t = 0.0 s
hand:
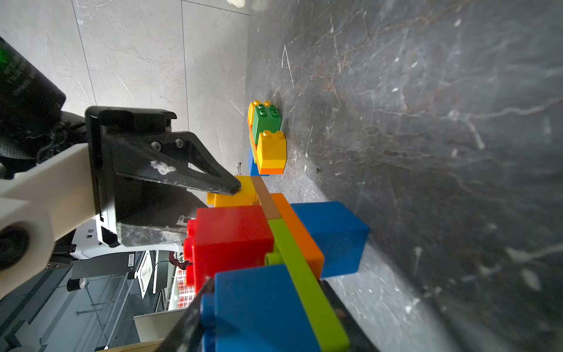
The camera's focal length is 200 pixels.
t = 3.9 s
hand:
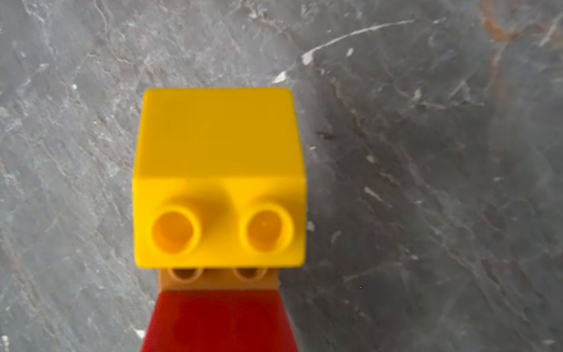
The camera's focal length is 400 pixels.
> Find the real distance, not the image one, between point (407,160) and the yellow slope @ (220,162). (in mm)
About 92 millimetres
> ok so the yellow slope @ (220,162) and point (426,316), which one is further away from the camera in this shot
Point (426,316)
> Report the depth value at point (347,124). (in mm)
About 156 millimetres
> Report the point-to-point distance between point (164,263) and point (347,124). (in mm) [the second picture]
About 96 millimetres
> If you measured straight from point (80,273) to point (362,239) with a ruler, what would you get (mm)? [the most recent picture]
About 136 millimetres
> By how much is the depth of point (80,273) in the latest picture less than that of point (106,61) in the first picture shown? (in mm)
361 millimetres
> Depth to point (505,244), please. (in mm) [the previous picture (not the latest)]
About 61 millimetres
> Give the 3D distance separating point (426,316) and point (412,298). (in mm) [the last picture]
About 8 millimetres
